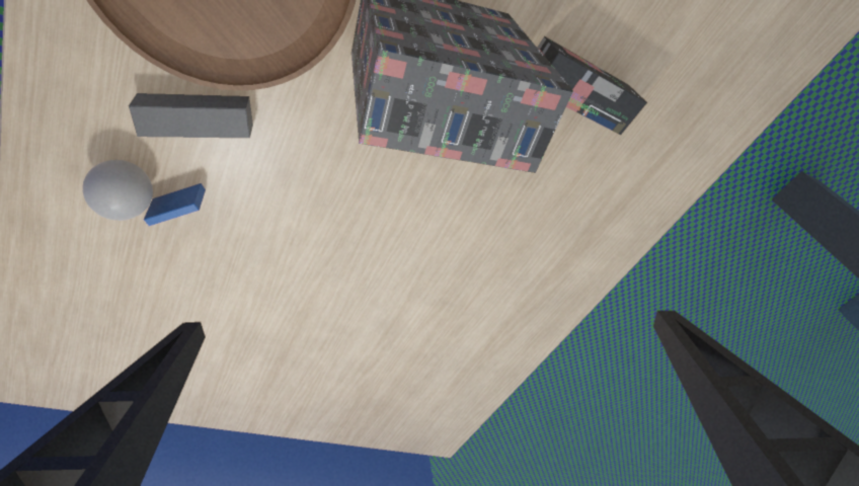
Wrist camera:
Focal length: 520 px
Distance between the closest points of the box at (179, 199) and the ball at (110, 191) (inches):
0.2
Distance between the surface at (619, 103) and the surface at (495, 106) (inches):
8.2
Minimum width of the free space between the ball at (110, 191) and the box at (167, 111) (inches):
1.3
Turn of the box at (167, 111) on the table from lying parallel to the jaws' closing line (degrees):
6
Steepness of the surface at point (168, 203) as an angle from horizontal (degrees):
90
